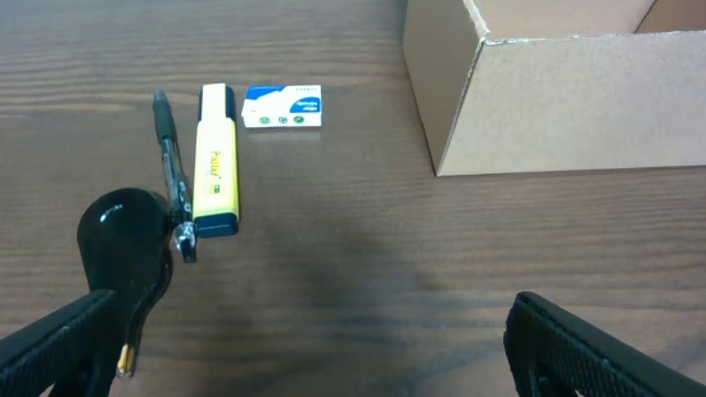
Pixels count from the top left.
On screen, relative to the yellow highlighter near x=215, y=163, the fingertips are lower.
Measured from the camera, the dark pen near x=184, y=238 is 225 mm away.
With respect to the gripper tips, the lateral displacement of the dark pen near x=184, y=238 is 68 mm to the left.
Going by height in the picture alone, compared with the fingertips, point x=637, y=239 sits higher.
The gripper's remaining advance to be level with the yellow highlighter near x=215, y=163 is 154 mm.
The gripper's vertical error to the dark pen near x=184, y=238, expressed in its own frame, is 62 mm down.
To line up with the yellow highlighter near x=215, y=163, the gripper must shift left.
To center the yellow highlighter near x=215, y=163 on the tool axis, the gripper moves 58 mm to the left and 37 mm down.
